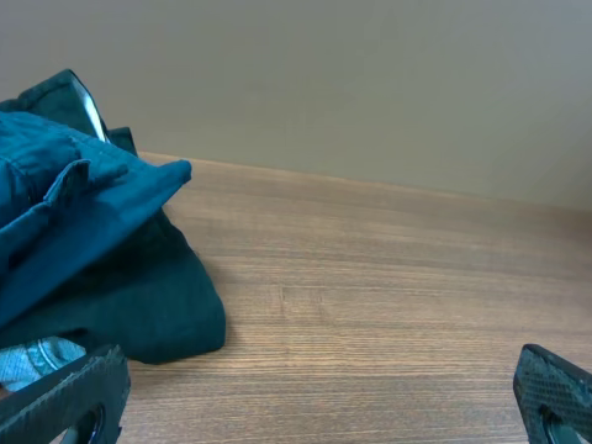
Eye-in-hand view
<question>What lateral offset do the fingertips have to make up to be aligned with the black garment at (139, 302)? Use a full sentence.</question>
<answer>Relative to the jaws, the side-to-side position of the black garment at (139, 302) is 122 mm left.</answer>
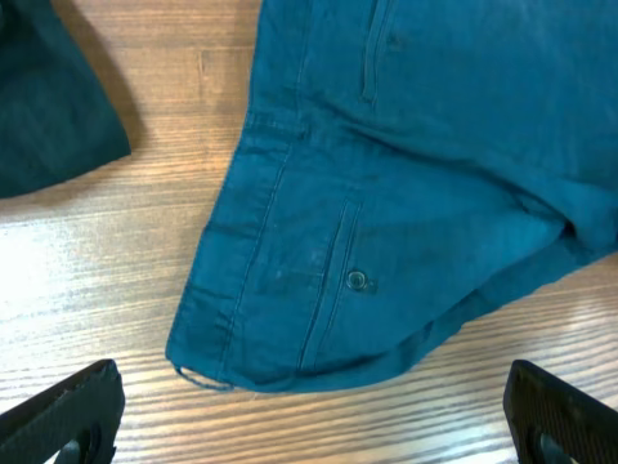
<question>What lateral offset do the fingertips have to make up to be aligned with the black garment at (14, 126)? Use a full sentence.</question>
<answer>Relative to the jaws, the side-to-side position of the black garment at (14, 126) is 175 mm left.</answer>
